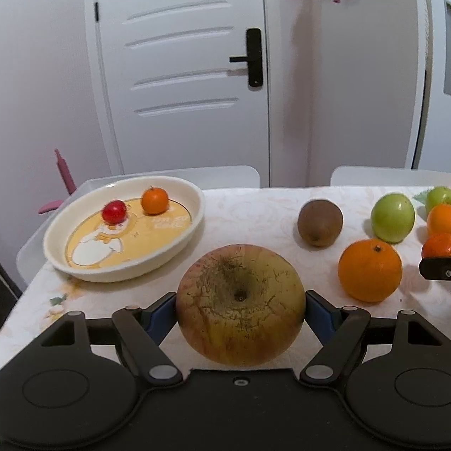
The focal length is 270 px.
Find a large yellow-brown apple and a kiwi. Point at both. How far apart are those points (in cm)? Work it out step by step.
Large yellow-brown apple: at (240, 299), depth ≈ 12.5 cm
Kiwi: at (320, 219), depth ≈ 26.0 cm
Offset in the image plane ≈ 9.3 cm
Depth offset = 26.0 − 12.5 = 13.5 cm
Distance = √(offset in the image plane² + depth offset²) = √(9.3² + 13.5²) = 16.4 cm
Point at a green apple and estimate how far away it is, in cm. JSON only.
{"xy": [393, 212], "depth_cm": 24.8}
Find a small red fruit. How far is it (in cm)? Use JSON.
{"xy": [114, 213], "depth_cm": 30.3}
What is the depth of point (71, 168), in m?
0.908
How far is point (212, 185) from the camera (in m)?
0.372
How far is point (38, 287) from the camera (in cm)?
22.2
